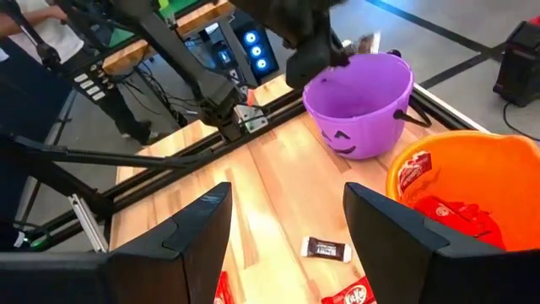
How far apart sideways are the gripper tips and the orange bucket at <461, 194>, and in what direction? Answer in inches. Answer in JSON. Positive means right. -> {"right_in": 10.3}
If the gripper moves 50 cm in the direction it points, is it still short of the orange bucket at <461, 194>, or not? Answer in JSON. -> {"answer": false}
